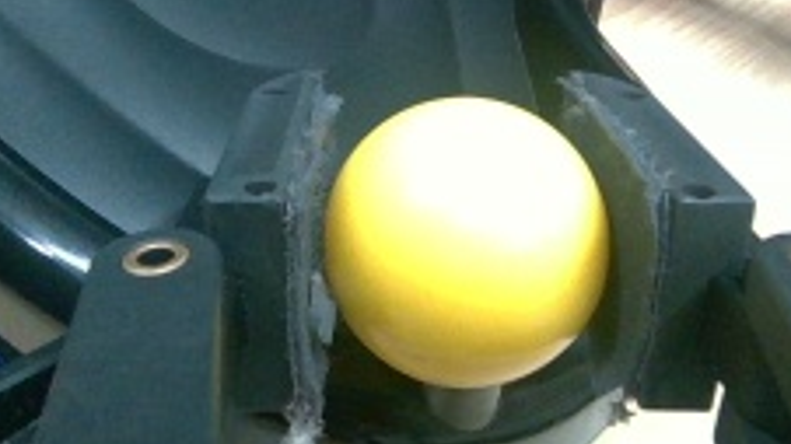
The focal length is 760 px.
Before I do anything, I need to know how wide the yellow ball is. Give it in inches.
1.2
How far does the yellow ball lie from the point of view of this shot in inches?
3.1
